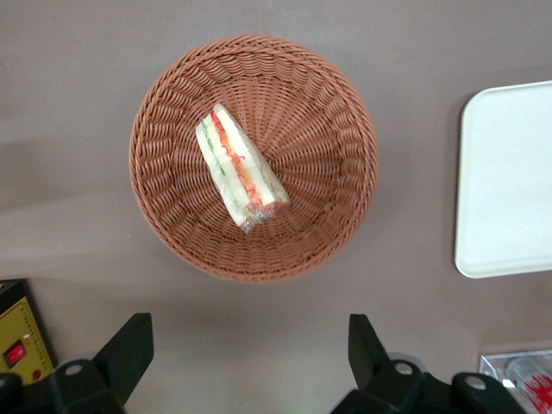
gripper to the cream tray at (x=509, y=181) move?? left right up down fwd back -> 33.0 cm right / 4.4 cm up / 30.1 cm forward.
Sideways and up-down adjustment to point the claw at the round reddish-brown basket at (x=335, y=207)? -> 8.9 cm right / 1.1 cm up.
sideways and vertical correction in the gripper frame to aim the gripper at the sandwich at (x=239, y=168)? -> 2.7 cm left / 6.5 cm up.
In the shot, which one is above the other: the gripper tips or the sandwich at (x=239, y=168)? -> The sandwich at (x=239, y=168).
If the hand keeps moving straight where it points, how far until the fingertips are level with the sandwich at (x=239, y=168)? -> 19.9 cm.
